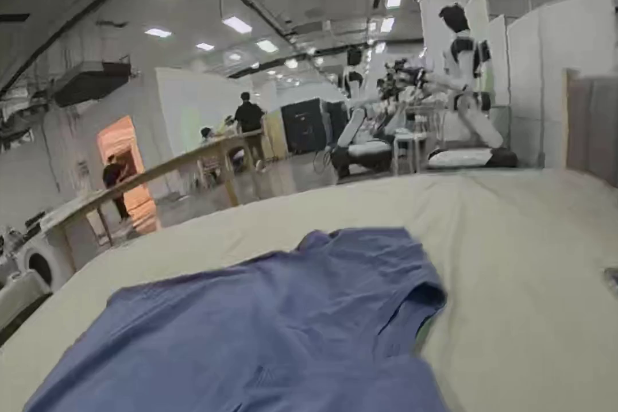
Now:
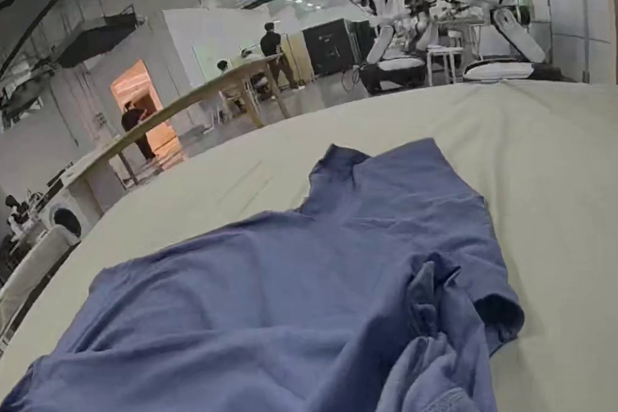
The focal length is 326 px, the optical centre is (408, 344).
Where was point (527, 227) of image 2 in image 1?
[477, 315]
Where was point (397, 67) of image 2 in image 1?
[365, 151]
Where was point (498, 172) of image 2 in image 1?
[453, 260]
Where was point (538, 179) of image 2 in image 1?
[488, 270]
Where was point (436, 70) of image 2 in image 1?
[402, 156]
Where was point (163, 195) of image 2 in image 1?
[143, 256]
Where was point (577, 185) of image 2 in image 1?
[523, 274]
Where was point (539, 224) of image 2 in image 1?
[488, 311]
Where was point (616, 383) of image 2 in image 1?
out of view
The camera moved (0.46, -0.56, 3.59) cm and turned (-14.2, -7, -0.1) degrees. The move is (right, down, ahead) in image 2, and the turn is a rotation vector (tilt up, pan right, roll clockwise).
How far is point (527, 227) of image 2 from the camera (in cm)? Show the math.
Match in image 1: (477, 315)
Lens distortion: too large to triangulate
Estimated depth ≈ 26.2 cm
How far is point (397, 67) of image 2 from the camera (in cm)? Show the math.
Match in image 1: (365, 151)
Lens distortion: too large to triangulate
Estimated depth ≈ 257.0 cm
